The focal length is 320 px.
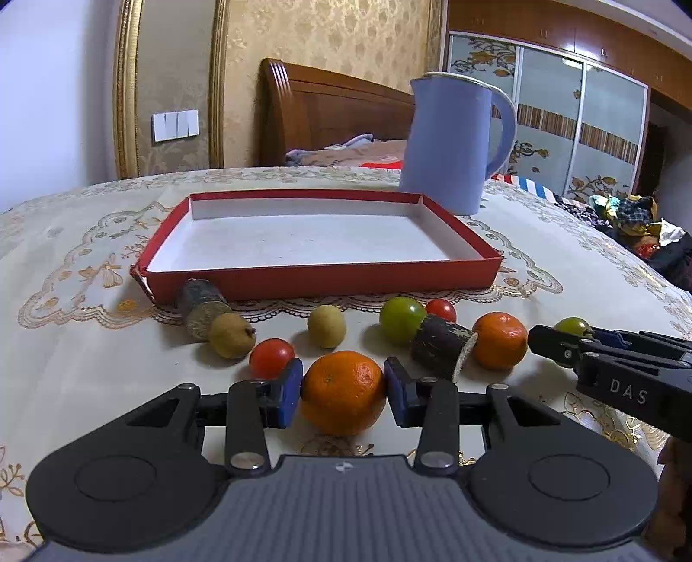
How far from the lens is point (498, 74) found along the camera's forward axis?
270.1 centimetres

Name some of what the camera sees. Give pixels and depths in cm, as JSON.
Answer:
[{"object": "red tray", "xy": [322, 276], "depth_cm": 24.7}]

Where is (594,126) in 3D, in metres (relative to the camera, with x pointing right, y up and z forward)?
(2.665, 1.708, 2.320)

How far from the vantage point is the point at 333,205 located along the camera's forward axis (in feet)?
1.365

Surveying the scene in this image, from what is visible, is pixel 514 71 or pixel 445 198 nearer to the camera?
pixel 445 198

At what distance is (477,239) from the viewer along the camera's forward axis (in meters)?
0.327

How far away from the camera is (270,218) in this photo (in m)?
0.395

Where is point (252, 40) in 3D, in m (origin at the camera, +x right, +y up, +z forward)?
(-0.355, 0.978, 0.975)

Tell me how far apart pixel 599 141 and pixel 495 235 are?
348.1 centimetres

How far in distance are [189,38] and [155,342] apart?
1054 mm

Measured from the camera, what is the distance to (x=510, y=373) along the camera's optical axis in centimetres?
20.1

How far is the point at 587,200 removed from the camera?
8.889ft

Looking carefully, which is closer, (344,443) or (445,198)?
(344,443)

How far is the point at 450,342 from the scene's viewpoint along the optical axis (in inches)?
7.42

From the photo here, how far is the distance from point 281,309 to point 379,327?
0.075 metres

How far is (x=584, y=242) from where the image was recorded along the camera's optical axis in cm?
48.4

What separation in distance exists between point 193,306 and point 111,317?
0.092 metres

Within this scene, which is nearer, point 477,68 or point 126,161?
point 126,161
